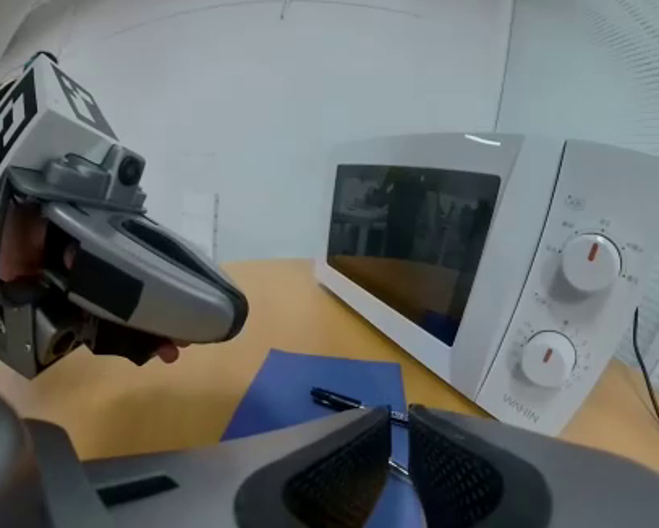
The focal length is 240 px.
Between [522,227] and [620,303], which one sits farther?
[522,227]

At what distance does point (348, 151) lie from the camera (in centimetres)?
34.2

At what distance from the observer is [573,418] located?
14.9 centimetres

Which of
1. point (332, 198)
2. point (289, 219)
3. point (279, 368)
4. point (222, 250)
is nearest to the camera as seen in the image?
point (279, 368)

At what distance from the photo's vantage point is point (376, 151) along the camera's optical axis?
0.289m

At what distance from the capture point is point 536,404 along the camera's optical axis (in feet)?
0.410

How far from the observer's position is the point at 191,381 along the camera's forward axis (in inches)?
8.75

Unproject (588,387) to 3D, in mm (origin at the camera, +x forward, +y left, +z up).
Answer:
(92, -170, -84)

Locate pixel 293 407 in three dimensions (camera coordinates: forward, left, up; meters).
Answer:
(0.200, 0.036, -0.124)

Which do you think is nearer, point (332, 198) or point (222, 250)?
point (332, 198)

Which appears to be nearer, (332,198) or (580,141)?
(580,141)

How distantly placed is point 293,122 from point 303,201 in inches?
19.03

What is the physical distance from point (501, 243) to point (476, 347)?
0.305 feet

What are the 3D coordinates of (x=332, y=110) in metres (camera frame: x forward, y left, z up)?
(1.361, 0.018, 0.902)

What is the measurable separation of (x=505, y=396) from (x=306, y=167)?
152.3 cm

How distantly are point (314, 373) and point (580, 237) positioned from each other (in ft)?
0.844

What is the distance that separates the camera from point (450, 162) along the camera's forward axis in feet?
0.642

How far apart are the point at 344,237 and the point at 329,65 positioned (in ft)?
4.823

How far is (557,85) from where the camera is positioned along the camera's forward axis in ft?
1.809

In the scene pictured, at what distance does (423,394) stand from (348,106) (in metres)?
1.544

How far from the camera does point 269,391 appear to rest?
21.7 centimetres

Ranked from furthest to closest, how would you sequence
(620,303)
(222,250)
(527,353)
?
(222,250), (527,353), (620,303)

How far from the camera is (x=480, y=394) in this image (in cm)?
17.3
